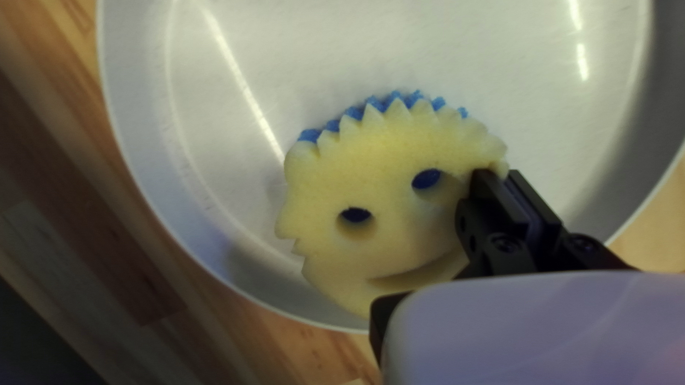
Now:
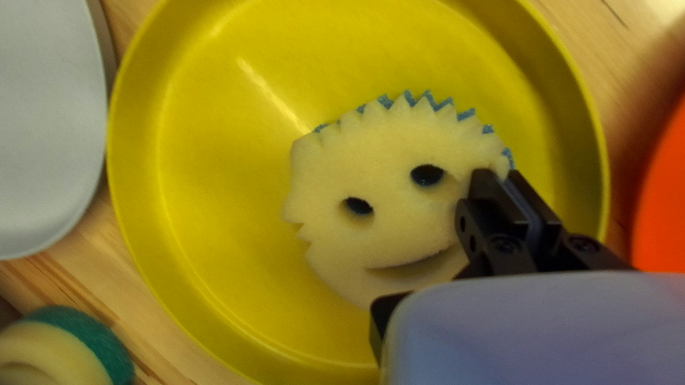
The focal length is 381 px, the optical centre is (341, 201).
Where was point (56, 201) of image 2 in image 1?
out of view
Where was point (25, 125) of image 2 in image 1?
out of view
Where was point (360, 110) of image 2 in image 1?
moved
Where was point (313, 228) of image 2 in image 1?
moved
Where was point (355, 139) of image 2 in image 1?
moved
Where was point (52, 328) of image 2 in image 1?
out of view
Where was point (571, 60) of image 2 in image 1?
out of view
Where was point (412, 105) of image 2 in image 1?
moved
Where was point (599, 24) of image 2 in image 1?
out of view
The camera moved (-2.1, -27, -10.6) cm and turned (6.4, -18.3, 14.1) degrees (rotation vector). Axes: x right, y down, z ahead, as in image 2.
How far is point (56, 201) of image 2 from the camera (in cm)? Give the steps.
Match in image 1: out of view, so can't triangulate
Depth by eye ≈ 25.2 cm
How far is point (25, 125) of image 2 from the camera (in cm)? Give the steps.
Match in image 1: out of view, so can't triangulate
Depth by eye ≈ 23.7 cm
